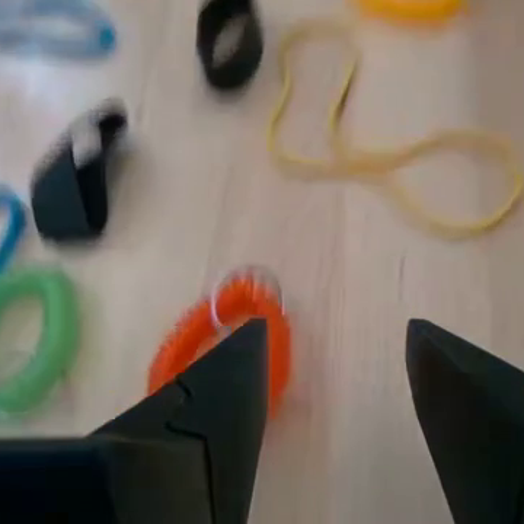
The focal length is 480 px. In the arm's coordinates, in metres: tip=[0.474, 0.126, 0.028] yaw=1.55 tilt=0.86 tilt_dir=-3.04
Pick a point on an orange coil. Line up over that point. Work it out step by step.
Orange coil: at (245, 300)
Where the gripper would land: (352, 382)
Gap right in the image ≈ -0.033 m
Gap up in the image ≈ 0.026 m
Image right, in the arm's axes = (cos(yaw), sin(yaw)) = (cos(1.55), sin(1.55)) = (0.021, 1.000)
Image up, in the arm's axes = (-sin(yaw), cos(yaw)) = (-1.000, 0.021)
Move = gap right * image right + gap up * image up = -0.033 * (0.021, 1.000) + 0.026 * (-1.000, 0.021) = (-0.027, -0.032) m
New position = tip + move = (0.474, 0.126) + (-0.027, -0.032) = (0.447, 0.094) m
Length of the move = sqrt((-0.027)^2 + (-0.032)^2) = 0.042 m
Lined up to begin with (within 0.02 m)? 0.042 >= 0.02, so no
